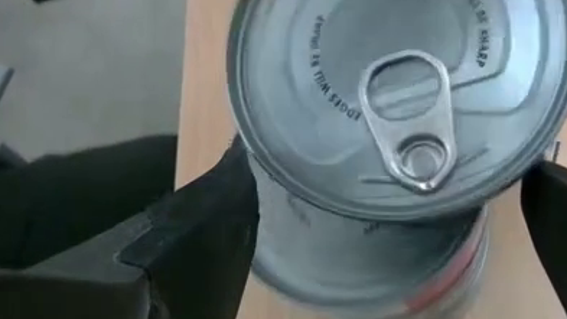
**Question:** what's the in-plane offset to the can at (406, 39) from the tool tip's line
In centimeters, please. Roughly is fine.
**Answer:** Move 0 centimetres to the right and 3 centimetres up to align with the can at (406, 39).

